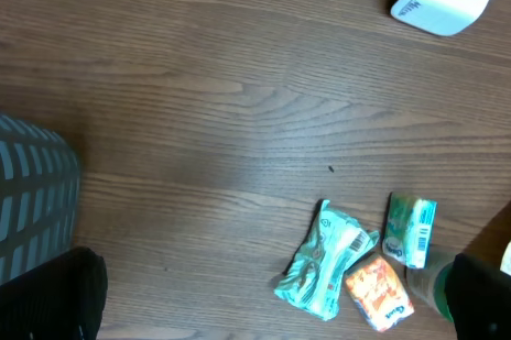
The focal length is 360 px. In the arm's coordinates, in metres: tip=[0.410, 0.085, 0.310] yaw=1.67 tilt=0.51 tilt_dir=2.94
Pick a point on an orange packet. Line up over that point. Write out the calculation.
Orange packet: pixel (372, 281)
Where the gripper would land: (225, 180)
Offset right in the picture ≈ 0.167 m
Offset up in the picture ≈ -0.113 m
Picture right, in the arm's axes = (cos(yaw), sin(yaw)) = (cos(1.67), sin(1.67)) = (-0.099, 0.995)
Picture up, in the arm's axes = (-sin(yaw), cos(yaw)) = (-0.995, -0.099)
Move = offset right · picture right + offset up · picture up = 0.167 · (-0.099, 0.995) + (-0.113) · (-0.995, -0.099) = (0.096, 0.177) m
New position = tip + move = (0.410, 0.085) + (0.096, 0.177) = (0.506, 0.262) m
Distance to move = √(0.096² + 0.177²) = 0.201 m
Lined up already (within 0.02 m)? 0.201 ≥ 0.02, so no
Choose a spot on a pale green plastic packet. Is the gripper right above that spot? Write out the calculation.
Pale green plastic packet: pixel (338, 242)
Where the gripper would land: (225, 180)
Offset right in the picture ≈ 0.124 m
Offset up in the picture ≈ -0.068 m
Picture right, in the arm's axes = (cos(yaw), sin(yaw)) = (cos(1.67), sin(1.67)) = (-0.099, 0.995)
Picture up, in the arm's axes = (-sin(yaw), cos(yaw)) = (-0.995, -0.099)
Move = offset right · picture right + offset up · picture up = 0.124 · (-0.099, 0.995) + (-0.068) · (-0.995, -0.099) = (0.055, 0.130) m
New position = tip + move = (0.410, 0.085) + (0.055, 0.130) = (0.465, 0.215) m
Distance to move = √(0.055² + 0.130²) = 0.141 m
Lined up (within 0.02 m)? 0.141 ≥ 0.02, so no
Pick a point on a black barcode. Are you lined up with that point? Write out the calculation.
Black barcode: pixel (360, 240)
Where the gripper would land: (225, 180)
Offset right in the picture ≈ 0.150 m
Offset up in the picture ≈ -0.066 m
Picture right, in the arm's axes = (cos(yaw), sin(yaw)) = (cos(1.67), sin(1.67)) = (-0.099, 0.995)
Picture up, in the arm's axes = (-sin(yaw), cos(yaw)) = (-0.995, -0.099)
Move = offset right · picture right + offset up · picture up = 0.150 · (-0.099, 0.995) + (-0.066) · (-0.995, -0.099) = (0.051, 0.156) m
New position = tip + move = (0.410, 0.085) + (0.051, 0.156) = (0.461, 0.241) m
Distance to move = √(0.051² + 0.156²) = 0.164 m
Lined up (within 0.02 m)? 0.164 ≥ 0.02, so no
